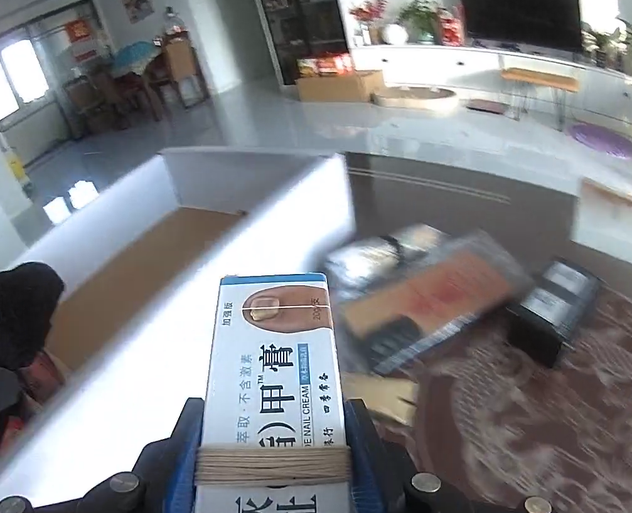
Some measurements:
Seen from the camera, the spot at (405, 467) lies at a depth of 3.2 in.
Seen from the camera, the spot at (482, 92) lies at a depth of 95.8 in.
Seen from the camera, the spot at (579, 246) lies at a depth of 14.7 in.
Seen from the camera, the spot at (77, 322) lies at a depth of 16.1 in.
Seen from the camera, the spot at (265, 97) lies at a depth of 139.7 in.
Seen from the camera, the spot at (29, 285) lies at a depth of 5.7 in.
